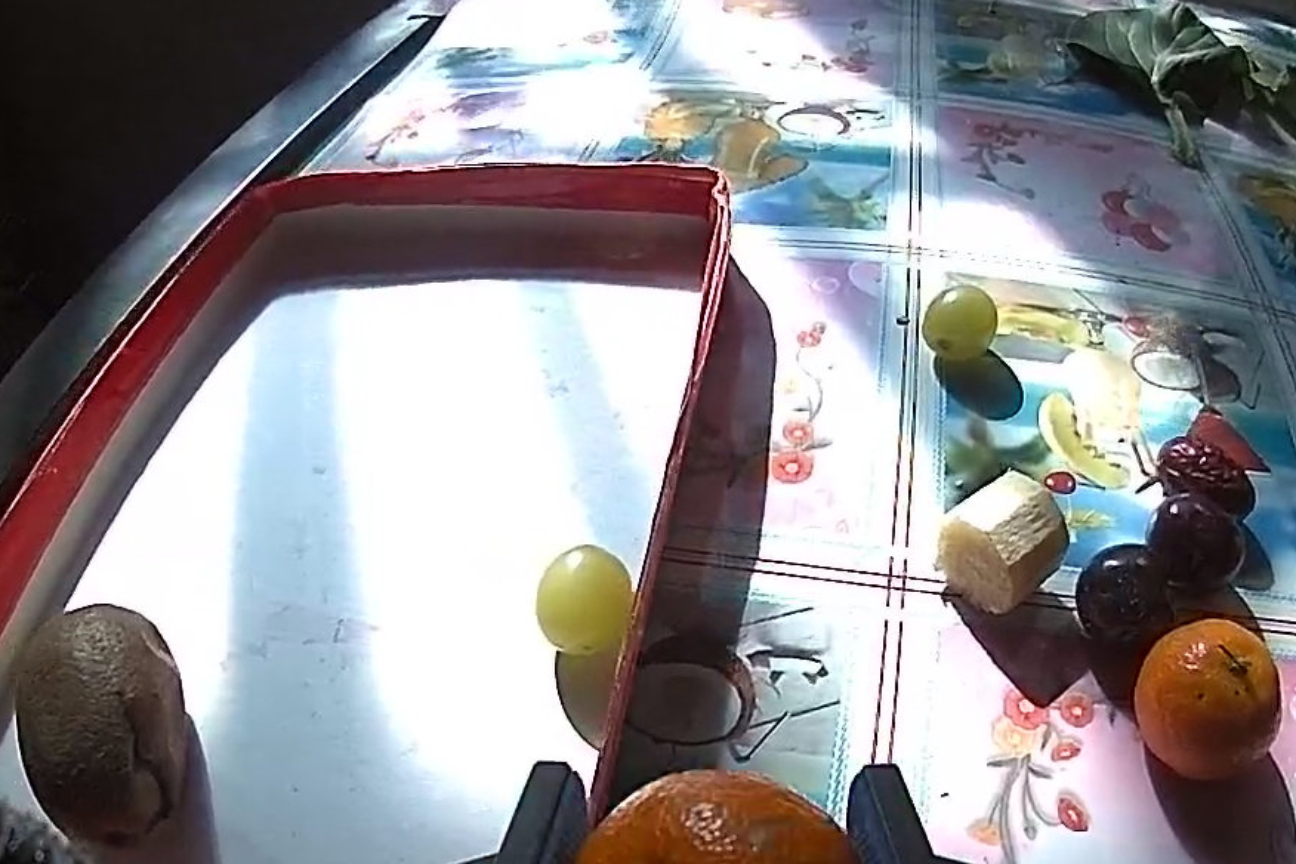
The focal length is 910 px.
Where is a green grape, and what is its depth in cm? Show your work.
Pixel: (582, 595)
Endpoints: (585, 545), (585, 654)
Apparent span = 654 - 545 = 109 px
Real span ~ 2.5 cm
Depth = focal length * real span / apparent span = 910 * 2.5 / 109 = 20.9 cm
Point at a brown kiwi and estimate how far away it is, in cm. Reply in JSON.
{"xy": [98, 688], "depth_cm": 16.9}
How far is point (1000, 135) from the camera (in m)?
0.379
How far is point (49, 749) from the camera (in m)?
0.161
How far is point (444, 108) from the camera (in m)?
0.423
